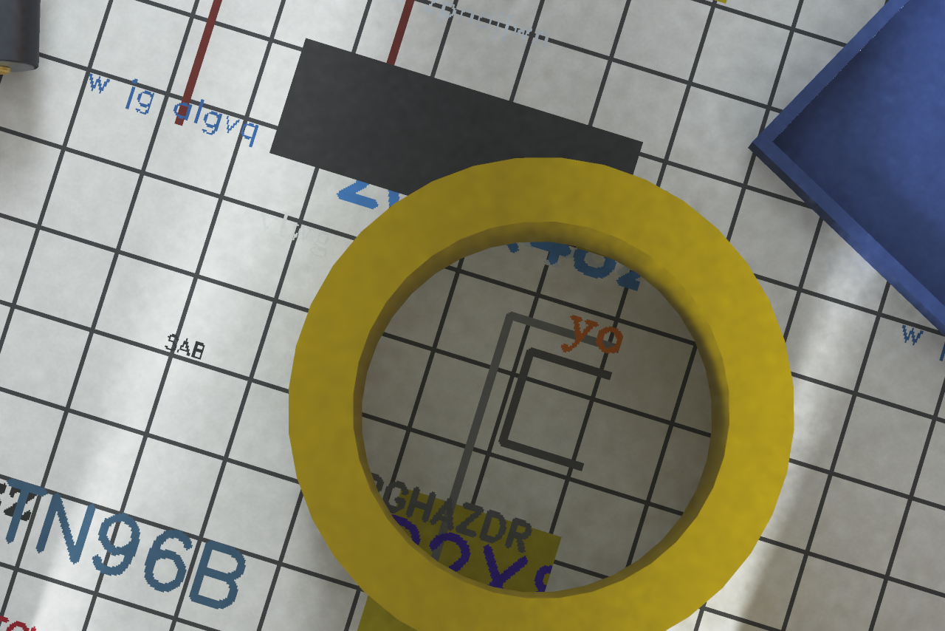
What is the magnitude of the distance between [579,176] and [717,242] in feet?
0.10

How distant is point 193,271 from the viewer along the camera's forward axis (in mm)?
680

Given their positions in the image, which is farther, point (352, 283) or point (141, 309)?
point (141, 309)

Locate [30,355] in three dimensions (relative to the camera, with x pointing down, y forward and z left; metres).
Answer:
(0.009, 0.679, 0.096)

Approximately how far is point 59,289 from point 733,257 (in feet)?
0.49

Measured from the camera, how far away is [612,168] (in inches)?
24.92

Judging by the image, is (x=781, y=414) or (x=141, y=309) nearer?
(x=781, y=414)

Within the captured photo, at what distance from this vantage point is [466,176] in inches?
24.92

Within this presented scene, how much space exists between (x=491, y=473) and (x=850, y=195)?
0.10 m

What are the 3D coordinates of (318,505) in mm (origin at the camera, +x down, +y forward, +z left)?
(38, 629, 31)

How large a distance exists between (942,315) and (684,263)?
0.225ft

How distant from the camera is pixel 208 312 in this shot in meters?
0.68

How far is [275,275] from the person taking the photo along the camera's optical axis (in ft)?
2.23

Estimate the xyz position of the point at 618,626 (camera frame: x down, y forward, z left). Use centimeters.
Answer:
(6.2, 62.7, -2.9)

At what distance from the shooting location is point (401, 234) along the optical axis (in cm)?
63.2

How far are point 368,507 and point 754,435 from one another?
0.08 meters

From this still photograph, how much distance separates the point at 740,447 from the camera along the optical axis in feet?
2.06

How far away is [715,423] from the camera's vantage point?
0.67 m

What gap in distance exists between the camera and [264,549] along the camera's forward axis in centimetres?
67.6

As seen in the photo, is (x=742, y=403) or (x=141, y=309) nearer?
(x=742, y=403)

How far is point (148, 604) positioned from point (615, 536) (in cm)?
10.2
